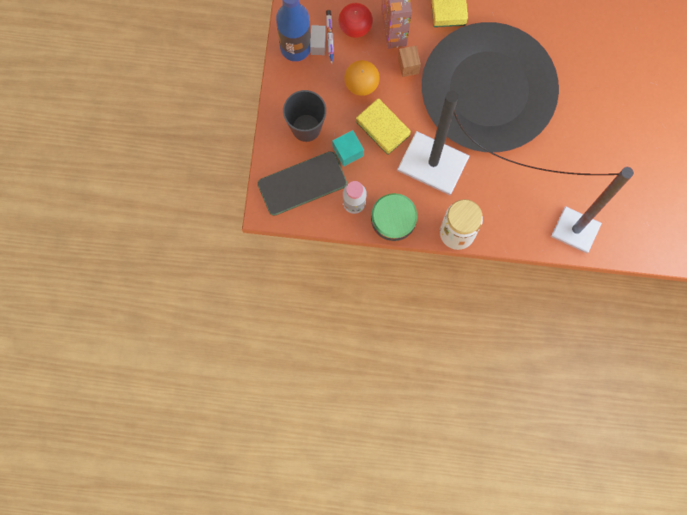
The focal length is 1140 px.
### So how far away from us is the phone at (301, 183) in this picture?
(A) 21.4 m
(B) 4.6 m
(C) 9.9 m
(D) 2.1 m
D

### What is the direct line distance between the phone at (301, 183) and the block at (409, 61)?
(A) 0.6 m
(B) 0.3 m
(C) 1.1 m
B

### What distance is there between the spot at pixel (548, 71) and the cup at (305, 114)?
(A) 0.3 m
(B) 0.5 m
B

### please estimate depth for the block at (409, 61)
(A) 2.1 m
(B) 1.0 m
A

### Tell me whether the spot at pixel (61, 424) is closer to the camera than the cup at (305, 114).
(A) No
(B) Yes
A

### Along the viewing direction, how far away is the sponge at (383, 126)?
(A) 4.4 m
(B) 2.1 m
B

### Depth of the spot at pixel (380, 218) from the viewer?
(A) 1.2 m
(B) 0.7 m
(C) 0.4 m
(D) 2.1 m
D

